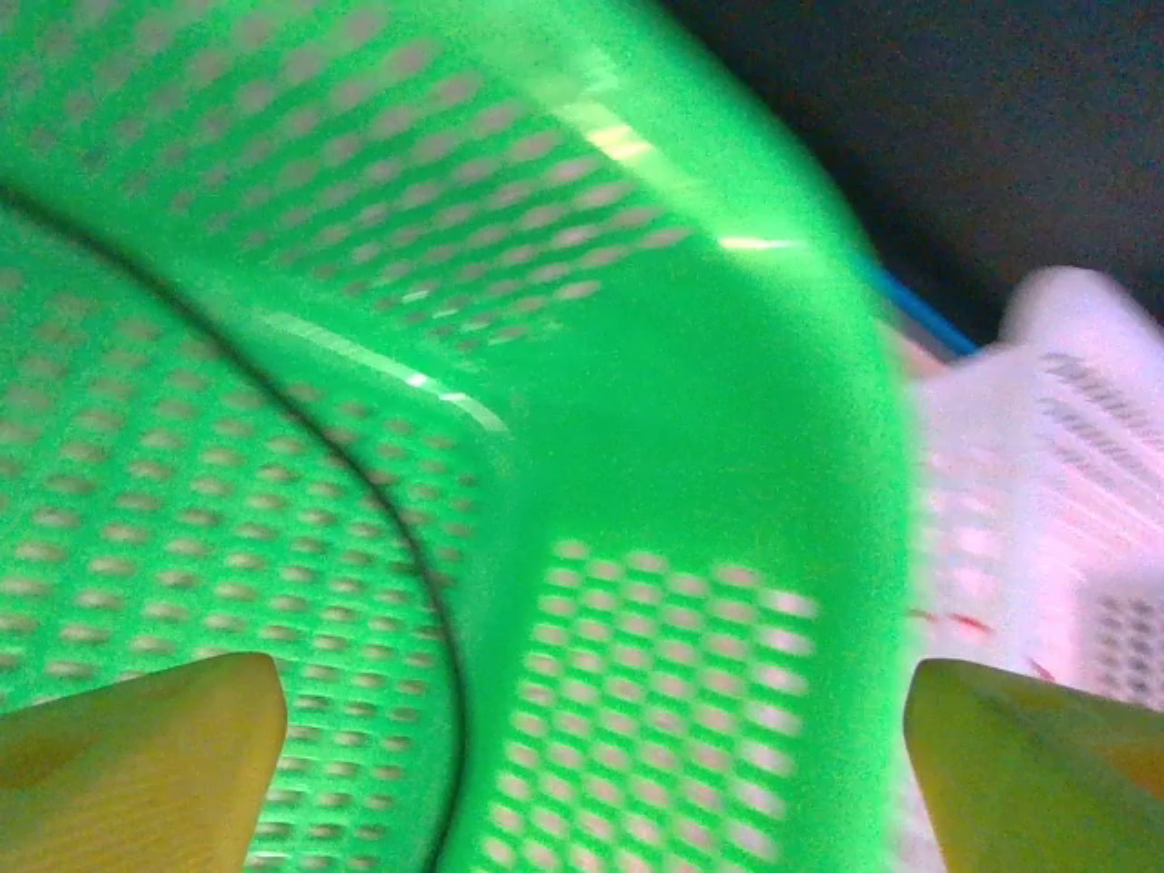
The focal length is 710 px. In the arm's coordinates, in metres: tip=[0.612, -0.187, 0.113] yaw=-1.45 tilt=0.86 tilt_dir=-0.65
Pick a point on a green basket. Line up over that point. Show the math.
Green basket: at (502, 231)
Spot straight below the gripper: (352, 615)
Error right in the image ≈ 0.006 m
Error up in the image ≈ 0.077 m
Image right, in the arm's axes = (cos(yaw), sin(yaw)) = (cos(-1.45), sin(-1.45)) = (0.121, -0.993)
Image up, in the arm's axes = (-sin(yaw), cos(yaw)) = (0.993, 0.121)
Move = error right × image right + error up × image up = 0.006 × (0.121, -0.993) + 0.077 × (0.993, 0.121) = (0.077, 0.003) m
Goal = tip + move = (0.612, -0.187) + (0.077, 0.003) = (0.689, -0.184) m
Distance to move = √(0.077² + 0.003²) = 0.077 m
Lined up before moving (within 0.02 m)? 0.077 ≥ 0.02, so no
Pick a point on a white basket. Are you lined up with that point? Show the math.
White basket: at (1044, 428)
Spot straight below the gripper: (352, 615)
Error right in the image ≈ 0.124 m
Error up in the image ≈ 0.043 m
Image right, in the arm's axes = (cos(yaw), sin(yaw)) = (cos(-1.45), sin(-1.45)) = (0.121, -0.993)
Image up, in the arm's axes = (-sin(yaw), cos(yaw)) = (0.993, 0.121)
Move = error right × image right + error up × image up = 0.124 × (0.121, -0.993) + 0.043 × (0.993, 0.121) = (0.058, -0.118) m
Goal = tip + move = (0.612, -0.187) + (0.058, -0.118) = (0.670, -0.305) m
Distance to move = √(0.058² + (-0.118)²) = 0.131 m
Lined up (within 0.02 m)? 0.131 ≥ 0.02, so no
